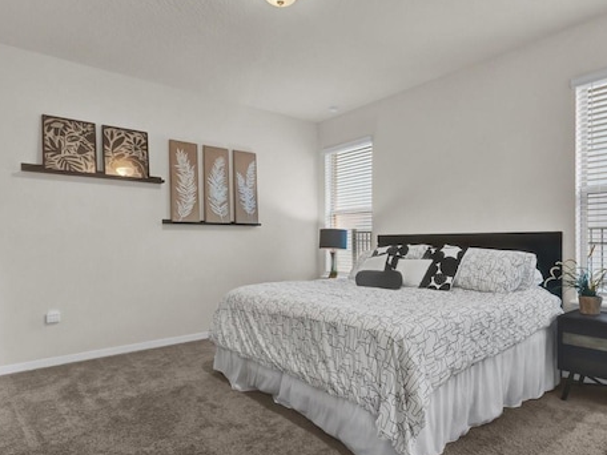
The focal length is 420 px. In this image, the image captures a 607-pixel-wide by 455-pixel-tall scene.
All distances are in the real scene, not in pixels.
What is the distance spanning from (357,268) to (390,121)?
5.84 feet

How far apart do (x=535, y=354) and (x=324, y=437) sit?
1518mm

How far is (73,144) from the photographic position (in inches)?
156

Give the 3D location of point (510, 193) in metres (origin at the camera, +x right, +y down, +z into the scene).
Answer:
(1.79, -0.29, 3.42)

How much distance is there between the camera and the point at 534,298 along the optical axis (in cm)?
271

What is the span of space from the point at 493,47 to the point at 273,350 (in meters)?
2.98

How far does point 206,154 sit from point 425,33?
2598mm

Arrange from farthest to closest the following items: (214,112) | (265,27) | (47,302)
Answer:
(214,112) → (47,302) → (265,27)

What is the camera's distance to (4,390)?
10.6 ft

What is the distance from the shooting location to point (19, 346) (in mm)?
3728

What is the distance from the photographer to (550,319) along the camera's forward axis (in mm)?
2741

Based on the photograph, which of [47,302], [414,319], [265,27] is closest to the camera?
[414,319]

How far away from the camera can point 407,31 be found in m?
3.15

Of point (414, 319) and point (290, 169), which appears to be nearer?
point (414, 319)

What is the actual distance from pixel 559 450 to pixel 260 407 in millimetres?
1717

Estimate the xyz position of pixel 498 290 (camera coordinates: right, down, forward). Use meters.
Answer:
(1.39, 0.45, 2.82)

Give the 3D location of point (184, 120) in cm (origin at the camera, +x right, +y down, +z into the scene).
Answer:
(-125, -114, 460)

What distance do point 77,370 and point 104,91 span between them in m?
2.53

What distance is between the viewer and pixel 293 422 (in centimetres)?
244

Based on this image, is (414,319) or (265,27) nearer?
(414,319)

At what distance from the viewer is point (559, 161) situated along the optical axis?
308 cm

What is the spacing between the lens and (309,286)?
10.7 ft
